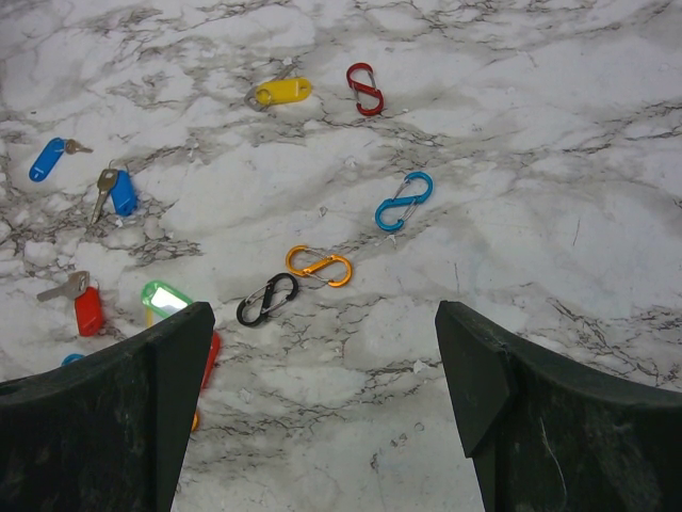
If a sideways scanning beam hits the red-tagged key at pixel 88,306 after the yellow tag at pixel 294,90, is it travelling toward the left or right?
Answer:
left
If a sheet slid horizontally across the camera's lens and covered the silver key at pixel 77,285 before the yellow tag at pixel 294,90, which side did it come in from, right or left?
Answer:
left
If the gripper must avoid moving toward the silver key at pixel 77,285, should it shift left or right in the camera image?
Answer:
right
One statement says the red-tagged key at pixel 88,306 is right of the image centre; another says it is left. Which should be rejected, the second or the first?
Answer:
the first
If the image is covered over from the bottom upward, is the yellow tag at pixel 294,90 hidden before the red-tagged key at pixel 88,306?
Answer:
no
